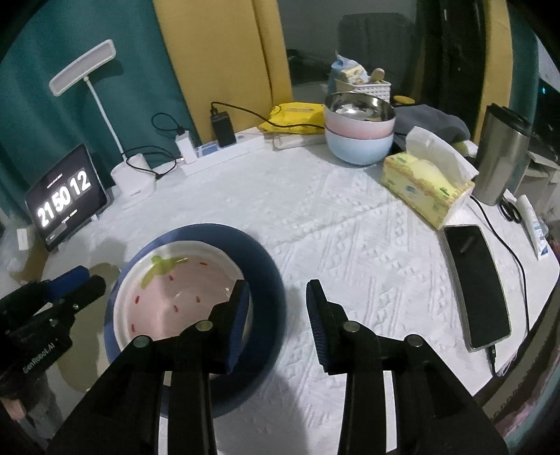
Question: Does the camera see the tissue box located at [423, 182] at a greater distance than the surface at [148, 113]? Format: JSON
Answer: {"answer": false}

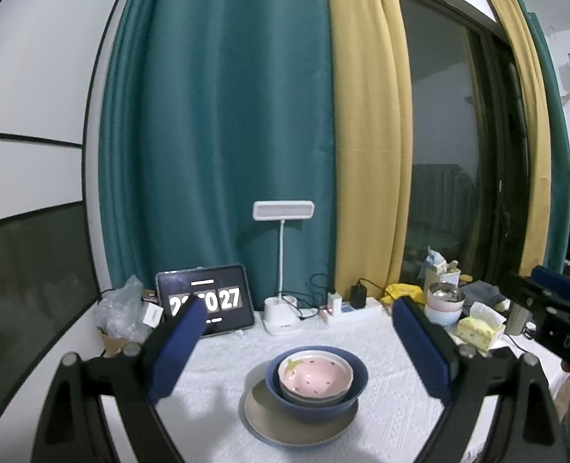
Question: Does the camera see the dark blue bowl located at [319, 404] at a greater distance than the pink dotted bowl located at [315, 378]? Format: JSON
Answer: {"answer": false}

